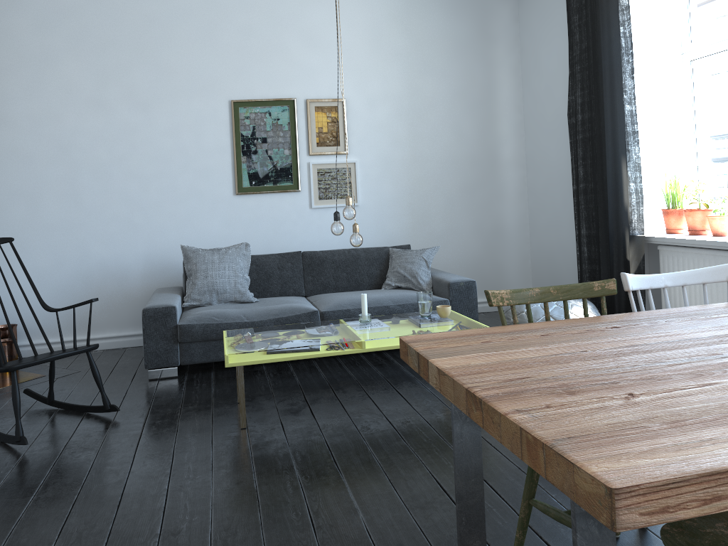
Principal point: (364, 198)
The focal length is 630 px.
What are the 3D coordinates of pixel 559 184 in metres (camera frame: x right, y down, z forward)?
(1.70, -0.12, 5.45)

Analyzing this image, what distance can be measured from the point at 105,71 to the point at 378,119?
2.35 m

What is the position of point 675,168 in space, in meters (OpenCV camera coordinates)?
(2.29, -0.22, 4.60)

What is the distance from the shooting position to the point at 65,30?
5.09m

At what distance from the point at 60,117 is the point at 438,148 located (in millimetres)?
3245

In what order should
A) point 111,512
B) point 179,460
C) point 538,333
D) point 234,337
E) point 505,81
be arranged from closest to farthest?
point 538,333 < point 111,512 < point 179,460 < point 505,81 < point 234,337

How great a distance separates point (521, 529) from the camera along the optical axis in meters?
1.90

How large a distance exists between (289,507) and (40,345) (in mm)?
3554

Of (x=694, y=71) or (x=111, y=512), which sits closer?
(x=111, y=512)

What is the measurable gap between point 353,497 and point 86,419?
1814 mm

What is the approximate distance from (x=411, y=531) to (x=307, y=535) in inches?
13.8

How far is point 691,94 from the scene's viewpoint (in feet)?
14.9

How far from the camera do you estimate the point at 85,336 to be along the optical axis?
5095 millimetres

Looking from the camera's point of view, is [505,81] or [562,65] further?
[505,81]

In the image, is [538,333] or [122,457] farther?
[122,457]

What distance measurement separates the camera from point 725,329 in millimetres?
1741

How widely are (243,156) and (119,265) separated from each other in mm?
1357

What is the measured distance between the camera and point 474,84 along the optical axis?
19.4 feet

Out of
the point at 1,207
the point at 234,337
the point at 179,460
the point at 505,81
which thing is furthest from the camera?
the point at 234,337

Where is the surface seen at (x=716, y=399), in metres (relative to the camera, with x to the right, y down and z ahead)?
(0.67, 0.38, 1.19)

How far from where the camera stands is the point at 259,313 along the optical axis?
436 cm

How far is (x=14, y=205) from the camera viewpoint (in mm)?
4987

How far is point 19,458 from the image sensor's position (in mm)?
2908
